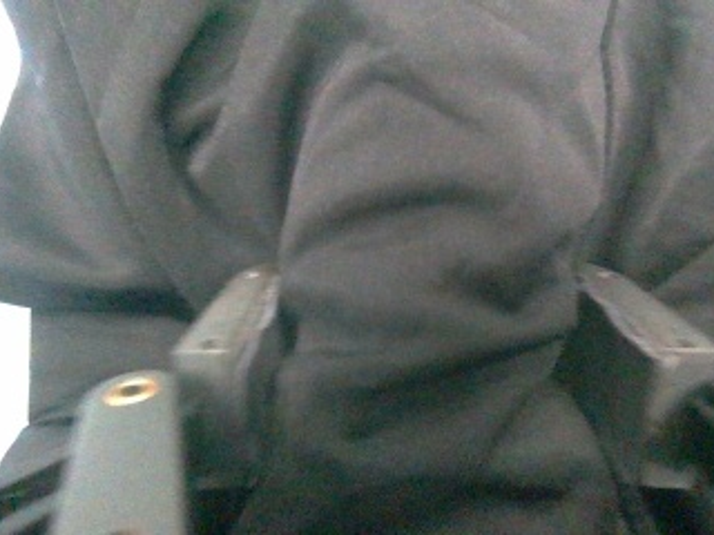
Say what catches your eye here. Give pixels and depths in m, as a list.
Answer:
- dark cloth (429,277): 0.084 m

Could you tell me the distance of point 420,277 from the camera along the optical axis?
0.275 ft

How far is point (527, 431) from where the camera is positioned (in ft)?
0.287

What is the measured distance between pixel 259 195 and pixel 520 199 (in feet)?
0.175

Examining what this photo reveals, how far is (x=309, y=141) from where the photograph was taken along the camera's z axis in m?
0.092

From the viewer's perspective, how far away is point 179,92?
109 millimetres

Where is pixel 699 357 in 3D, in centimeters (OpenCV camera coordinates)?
(5.2, 1.4, 7.1)

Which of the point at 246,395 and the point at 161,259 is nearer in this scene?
the point at 246,395

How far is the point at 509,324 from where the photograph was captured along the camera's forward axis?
8.6 centimetres

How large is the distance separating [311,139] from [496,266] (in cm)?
4.1

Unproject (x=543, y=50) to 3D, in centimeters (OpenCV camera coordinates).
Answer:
(3.5, -4.1, 8.8)

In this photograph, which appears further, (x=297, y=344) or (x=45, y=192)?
(x=45, y=192)

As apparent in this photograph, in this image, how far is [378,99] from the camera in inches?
3.42

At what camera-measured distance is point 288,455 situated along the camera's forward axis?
3.40 inches

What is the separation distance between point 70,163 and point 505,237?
97mm

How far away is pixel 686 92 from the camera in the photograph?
0.103 meters

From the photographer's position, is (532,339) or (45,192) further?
(45,192)
